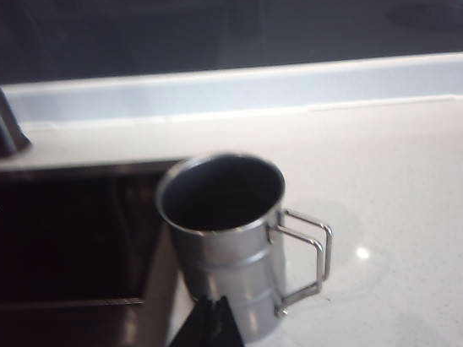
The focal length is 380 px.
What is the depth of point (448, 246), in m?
0.309
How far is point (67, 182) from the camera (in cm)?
42.4
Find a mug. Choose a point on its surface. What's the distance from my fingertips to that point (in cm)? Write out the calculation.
Where the fingertips would meet: at (215, 312), depth ≈ 9.6 cm
Mug: at (219, 200), depth ≈ 26.4 cm
Ahead = object depth − fingertip depth = 26.4 − 9.6 = 16.8 cm
Right of the fingertips ≈ -1.3 cm
Down from the fingertips ≈ -1.2 cm
Distance = √(ahead² + right² + down²) = √(16.8² + (-1.3)² + (-1.2)²) = 16.9 cm
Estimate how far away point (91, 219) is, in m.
0.442
